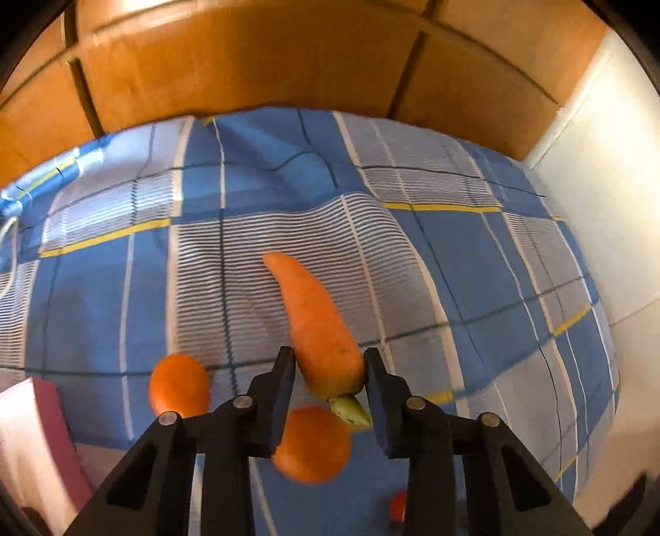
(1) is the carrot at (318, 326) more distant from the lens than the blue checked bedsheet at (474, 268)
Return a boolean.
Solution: False
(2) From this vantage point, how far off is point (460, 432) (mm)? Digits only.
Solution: 65
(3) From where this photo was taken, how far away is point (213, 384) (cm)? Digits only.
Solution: 12.8
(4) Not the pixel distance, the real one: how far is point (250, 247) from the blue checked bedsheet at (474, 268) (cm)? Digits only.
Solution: 18.4
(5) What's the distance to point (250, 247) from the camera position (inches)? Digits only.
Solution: 6.5
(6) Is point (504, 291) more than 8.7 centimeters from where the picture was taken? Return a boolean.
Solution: True
